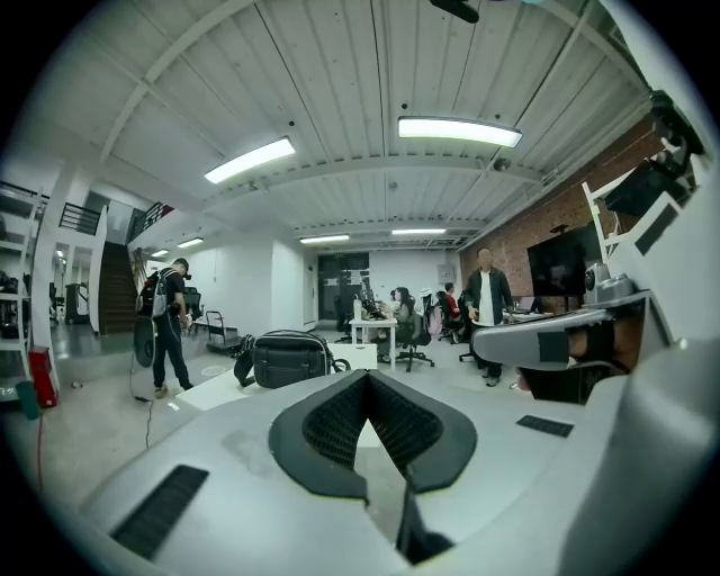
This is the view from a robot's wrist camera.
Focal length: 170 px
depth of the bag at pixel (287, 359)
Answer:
0.46 meters.
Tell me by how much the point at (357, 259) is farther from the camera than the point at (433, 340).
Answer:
1.36 meters.
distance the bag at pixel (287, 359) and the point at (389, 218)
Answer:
3.88 meters.
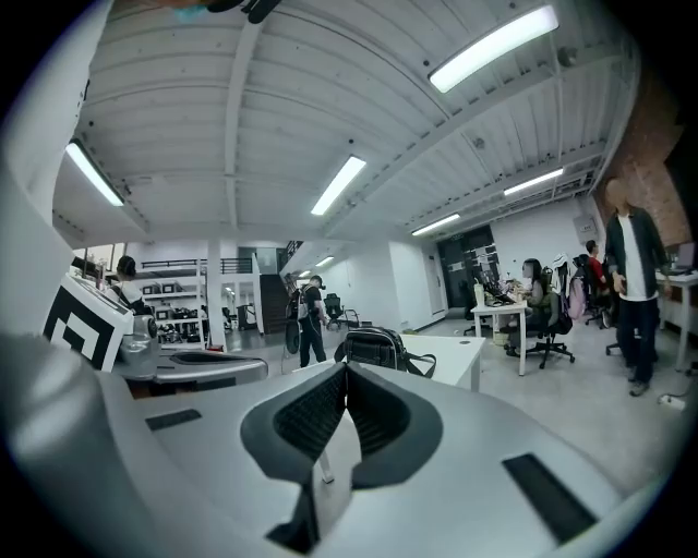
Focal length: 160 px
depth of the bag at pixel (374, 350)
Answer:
0.53 meters.
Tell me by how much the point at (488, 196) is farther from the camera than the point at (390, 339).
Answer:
1.96 meters.
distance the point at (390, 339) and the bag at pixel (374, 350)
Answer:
0.07 meters.
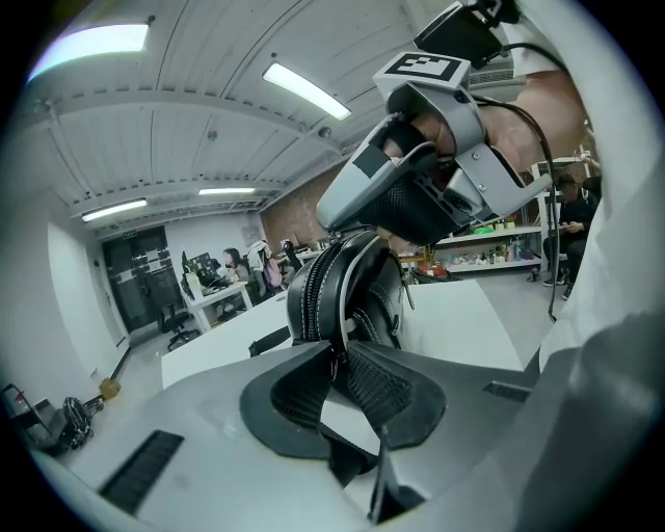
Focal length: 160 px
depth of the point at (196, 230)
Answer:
3.32 meters.
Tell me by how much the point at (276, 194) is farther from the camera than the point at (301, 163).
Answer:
1.00 meters.
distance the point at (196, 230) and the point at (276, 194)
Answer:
2.45 meters.
